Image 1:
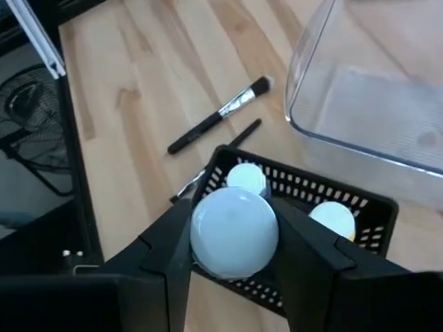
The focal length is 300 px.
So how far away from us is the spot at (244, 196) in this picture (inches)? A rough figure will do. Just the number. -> 4
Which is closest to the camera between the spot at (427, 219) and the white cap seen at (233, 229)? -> white cap seen at (233, 229)
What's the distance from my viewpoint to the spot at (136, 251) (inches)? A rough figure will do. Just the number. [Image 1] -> 3
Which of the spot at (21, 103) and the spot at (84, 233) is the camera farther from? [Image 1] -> spot at (21, 103)
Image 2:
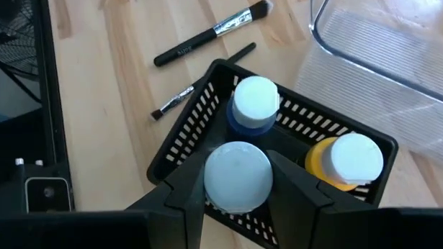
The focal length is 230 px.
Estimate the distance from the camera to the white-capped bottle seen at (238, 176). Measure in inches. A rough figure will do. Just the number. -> 4
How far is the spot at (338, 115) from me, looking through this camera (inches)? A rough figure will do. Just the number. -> 7
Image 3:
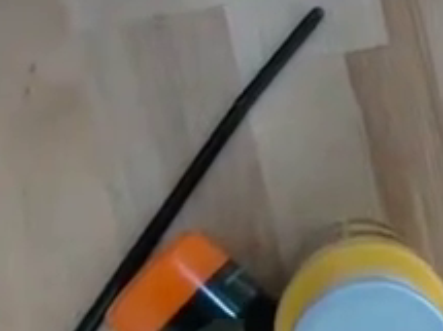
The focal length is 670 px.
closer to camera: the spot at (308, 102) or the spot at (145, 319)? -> spot at (145, 319)
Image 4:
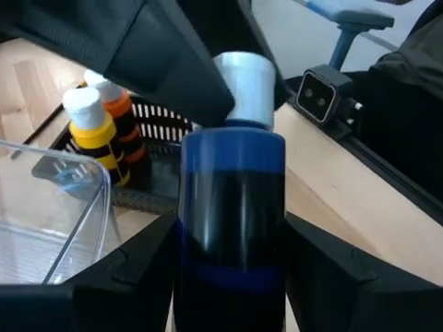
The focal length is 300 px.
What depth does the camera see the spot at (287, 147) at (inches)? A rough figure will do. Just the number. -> 12
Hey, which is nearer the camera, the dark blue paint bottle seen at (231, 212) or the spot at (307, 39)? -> dark blue paint bottle seen at (231, 212)
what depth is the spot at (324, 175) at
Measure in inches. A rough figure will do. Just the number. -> 12
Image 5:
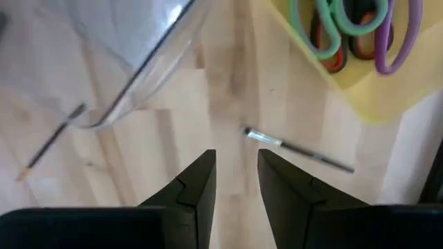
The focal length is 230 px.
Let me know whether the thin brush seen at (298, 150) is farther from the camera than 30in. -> No.
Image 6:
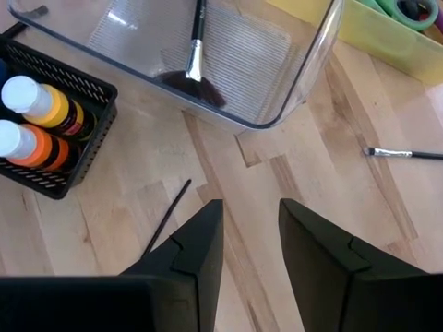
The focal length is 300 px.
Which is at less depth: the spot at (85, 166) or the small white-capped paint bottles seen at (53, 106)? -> small white-capped paint bottles seen at (53, 106)
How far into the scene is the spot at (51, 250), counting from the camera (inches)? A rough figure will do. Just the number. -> 12
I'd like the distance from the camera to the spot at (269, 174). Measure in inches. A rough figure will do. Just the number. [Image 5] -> 3
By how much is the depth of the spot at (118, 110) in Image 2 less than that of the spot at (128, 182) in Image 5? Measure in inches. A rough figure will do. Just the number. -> 3
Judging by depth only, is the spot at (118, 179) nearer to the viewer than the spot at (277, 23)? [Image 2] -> Yes.
